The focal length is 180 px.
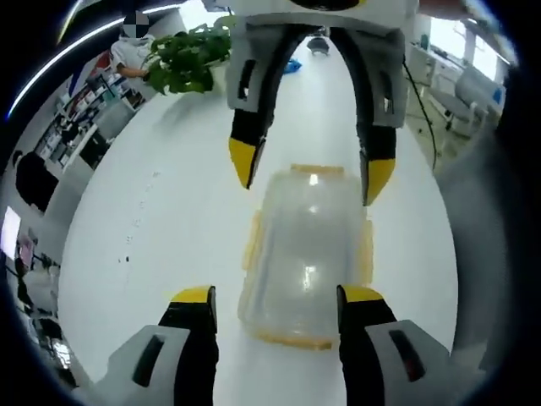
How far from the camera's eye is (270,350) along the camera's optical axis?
6.39 inches

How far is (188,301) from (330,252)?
18.1 cm

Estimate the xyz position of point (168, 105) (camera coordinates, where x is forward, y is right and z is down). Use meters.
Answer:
(0.591, -0.464, -0.422)

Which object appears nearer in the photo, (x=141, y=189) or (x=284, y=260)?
(x=284, y=260)

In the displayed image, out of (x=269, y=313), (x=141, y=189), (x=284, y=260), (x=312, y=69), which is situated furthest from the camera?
(x=312, y=69)

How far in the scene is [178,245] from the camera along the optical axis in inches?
9.95

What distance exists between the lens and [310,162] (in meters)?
0.29

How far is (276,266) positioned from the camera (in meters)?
0.22

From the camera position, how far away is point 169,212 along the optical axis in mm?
290

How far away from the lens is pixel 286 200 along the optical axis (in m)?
0.27

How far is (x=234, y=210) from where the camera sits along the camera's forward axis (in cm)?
27.1

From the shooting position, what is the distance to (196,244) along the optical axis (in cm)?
25.0

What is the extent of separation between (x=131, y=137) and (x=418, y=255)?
0.95 meters

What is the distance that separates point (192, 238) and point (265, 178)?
0.498ft

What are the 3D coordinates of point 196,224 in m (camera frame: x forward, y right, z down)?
(0.268, -0.127, 0.035)

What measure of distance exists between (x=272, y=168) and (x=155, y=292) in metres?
0.29

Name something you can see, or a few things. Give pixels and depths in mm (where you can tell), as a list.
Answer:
- leafy plant (186, 55)
- container (309, 254): 221 mm
- white table (169, 237): 263 mm
- person (131, 46)

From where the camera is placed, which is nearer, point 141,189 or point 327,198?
point 327,198
